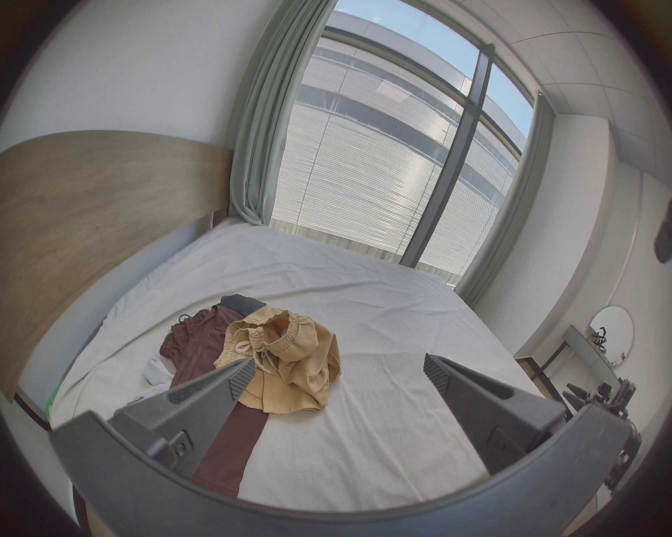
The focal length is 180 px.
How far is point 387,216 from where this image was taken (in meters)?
1.487

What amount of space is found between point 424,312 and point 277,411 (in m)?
0.882

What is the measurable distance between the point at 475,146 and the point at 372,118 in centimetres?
98.5

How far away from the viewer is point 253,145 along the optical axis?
93.6 centimetres

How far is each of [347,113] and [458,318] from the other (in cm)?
161.1

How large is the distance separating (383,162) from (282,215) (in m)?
0.891

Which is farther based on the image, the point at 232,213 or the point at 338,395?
the point at 232,213

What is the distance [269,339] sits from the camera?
0.417 meters

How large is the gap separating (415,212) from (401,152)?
535mm

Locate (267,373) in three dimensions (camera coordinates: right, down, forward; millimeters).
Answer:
(-158, 244, 370)

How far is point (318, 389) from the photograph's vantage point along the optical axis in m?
0.365

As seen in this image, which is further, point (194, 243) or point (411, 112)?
point (411, 112)

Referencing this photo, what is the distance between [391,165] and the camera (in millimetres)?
1281

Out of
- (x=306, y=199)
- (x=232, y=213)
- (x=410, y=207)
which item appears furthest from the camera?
(x=410, y=207)

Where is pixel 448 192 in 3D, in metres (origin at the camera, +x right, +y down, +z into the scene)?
(0.962, -0.649, 1.321)

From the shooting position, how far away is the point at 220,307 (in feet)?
1.498

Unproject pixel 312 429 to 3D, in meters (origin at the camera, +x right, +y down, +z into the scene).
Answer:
(-0.051, 0.359, 0.321)

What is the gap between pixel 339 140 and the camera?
1144 mm

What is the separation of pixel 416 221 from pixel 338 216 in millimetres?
729

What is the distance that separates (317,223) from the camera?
1422 millimetres

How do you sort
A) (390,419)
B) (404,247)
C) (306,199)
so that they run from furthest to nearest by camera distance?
(404,247)
(306,199)
(390,419)

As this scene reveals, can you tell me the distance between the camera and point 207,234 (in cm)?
87.4

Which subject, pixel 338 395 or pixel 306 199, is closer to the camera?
pixel 338 395
